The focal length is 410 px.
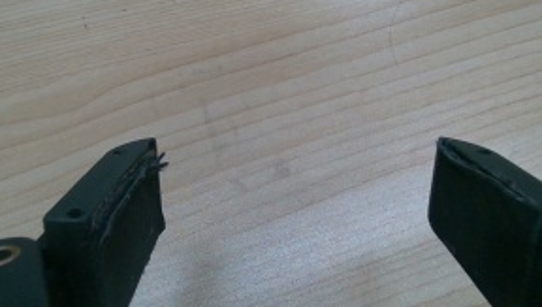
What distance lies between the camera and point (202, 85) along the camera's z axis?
16.7 cm

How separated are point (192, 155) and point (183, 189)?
14 mm

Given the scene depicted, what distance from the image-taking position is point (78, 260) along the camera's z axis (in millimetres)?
67

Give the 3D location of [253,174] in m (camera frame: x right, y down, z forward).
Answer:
(-0.007, 0.007, 0.149)

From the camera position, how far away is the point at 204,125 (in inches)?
6.24

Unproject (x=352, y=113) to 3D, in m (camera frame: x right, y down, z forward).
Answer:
(0.032, -0.016, 0.161)

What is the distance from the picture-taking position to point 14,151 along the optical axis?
0.15 metres

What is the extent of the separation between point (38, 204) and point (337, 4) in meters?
0.15

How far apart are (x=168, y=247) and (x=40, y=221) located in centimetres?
4.7

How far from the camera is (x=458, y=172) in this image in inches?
3.54

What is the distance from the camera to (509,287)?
7.7cm

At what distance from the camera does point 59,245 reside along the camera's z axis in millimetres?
67

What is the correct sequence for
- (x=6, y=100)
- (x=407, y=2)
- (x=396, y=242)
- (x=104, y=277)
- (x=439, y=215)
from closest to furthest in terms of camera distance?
(x=104, y=277)
(x=439, y=215)
(x=396, y=242)
(x=6, y=100)
(x=407, y=2)

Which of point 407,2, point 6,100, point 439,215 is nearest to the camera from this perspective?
point 439,215

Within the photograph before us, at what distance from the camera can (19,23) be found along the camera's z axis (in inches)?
7.18

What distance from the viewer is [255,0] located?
0.19 meters

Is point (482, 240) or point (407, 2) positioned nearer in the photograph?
point (482, 240)

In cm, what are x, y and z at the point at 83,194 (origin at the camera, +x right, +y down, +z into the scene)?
(-3.4, 0.8, 7.3)

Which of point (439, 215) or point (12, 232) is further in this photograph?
point (12, 232)

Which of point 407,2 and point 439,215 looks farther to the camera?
point 407,2

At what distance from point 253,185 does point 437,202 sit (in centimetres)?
6.7

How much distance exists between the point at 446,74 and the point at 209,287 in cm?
12.5

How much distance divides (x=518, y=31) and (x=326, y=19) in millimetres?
84
